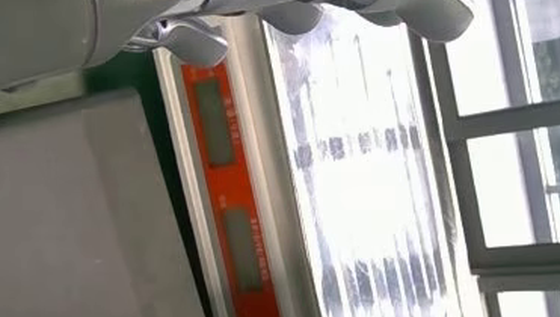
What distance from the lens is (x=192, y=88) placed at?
1.321 ft

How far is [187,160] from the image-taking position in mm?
404

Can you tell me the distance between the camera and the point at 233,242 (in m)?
0.407

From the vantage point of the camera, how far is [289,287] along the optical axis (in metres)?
0.393

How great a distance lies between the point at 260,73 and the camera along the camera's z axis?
0.395 m

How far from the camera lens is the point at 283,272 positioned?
393 mm
